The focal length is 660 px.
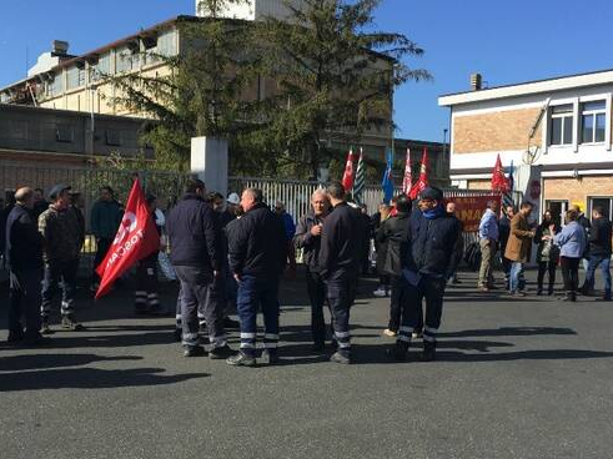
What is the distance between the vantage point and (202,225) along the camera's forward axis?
23.7 ft

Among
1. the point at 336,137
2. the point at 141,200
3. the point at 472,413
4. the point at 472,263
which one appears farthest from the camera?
the point at 336,137

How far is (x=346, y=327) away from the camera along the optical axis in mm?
7260

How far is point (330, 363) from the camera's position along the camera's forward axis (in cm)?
727

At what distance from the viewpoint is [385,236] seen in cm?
927

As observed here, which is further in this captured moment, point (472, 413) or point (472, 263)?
point (472, 263)

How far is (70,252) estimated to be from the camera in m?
8.45

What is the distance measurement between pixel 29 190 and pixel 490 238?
32.5ft

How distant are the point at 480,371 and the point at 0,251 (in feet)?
18.2

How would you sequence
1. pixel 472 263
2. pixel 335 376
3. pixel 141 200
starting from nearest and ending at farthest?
pixel 335 376, pixel 141 200, pixel 472 263

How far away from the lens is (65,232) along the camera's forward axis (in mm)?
8364

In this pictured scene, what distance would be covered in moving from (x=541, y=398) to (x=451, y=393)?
2.64ft

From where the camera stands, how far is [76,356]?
286 inches

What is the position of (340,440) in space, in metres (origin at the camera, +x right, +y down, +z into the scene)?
(0.25, 1.57, 4.89)

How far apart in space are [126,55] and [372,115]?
28.8ft

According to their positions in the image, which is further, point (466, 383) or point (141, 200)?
point (141, 200)

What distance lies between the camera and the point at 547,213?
15.0 metres

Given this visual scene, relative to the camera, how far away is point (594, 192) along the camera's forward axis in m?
30.0

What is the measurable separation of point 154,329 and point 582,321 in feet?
22.2

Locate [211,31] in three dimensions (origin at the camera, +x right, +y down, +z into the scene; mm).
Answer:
(-2820, -5879, 19400)

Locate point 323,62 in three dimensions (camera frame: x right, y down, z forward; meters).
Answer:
(0.54, -5.24, 20.74)

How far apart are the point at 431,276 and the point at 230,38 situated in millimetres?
14237

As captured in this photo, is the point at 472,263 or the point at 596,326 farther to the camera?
the point at 472,263
